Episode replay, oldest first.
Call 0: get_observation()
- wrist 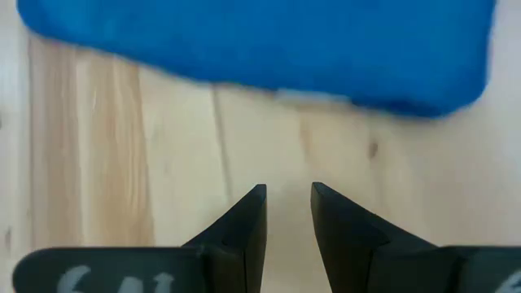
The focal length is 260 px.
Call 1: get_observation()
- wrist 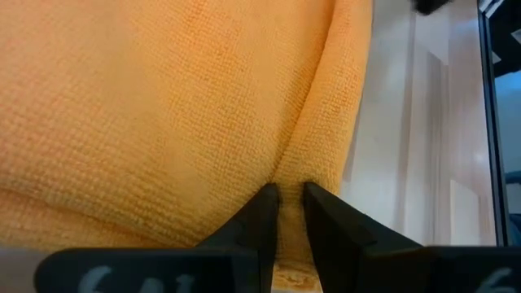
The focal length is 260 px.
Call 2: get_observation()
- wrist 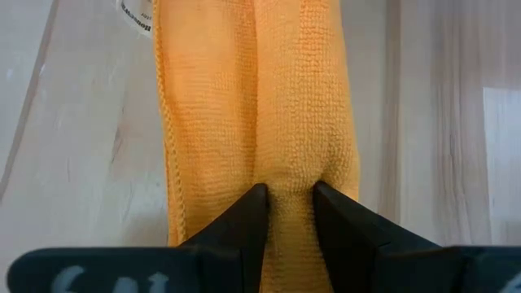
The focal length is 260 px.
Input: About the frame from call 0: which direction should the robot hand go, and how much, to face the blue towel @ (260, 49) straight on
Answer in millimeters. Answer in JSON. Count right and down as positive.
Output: {"right_mm": -11, "down_mm": -58}
